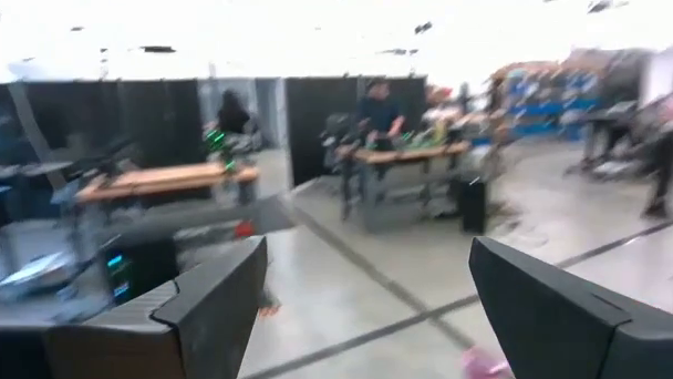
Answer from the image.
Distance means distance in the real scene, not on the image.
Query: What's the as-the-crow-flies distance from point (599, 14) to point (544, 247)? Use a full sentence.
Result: The vector from point (599, 14) to point (544, 247) has a length of 391cm.
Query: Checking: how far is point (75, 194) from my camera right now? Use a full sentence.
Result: Point (75, 194) appears at a camera distance of 254cm.
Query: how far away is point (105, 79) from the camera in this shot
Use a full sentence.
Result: Point (105, 79) lies at roughly 352cm from the camera.
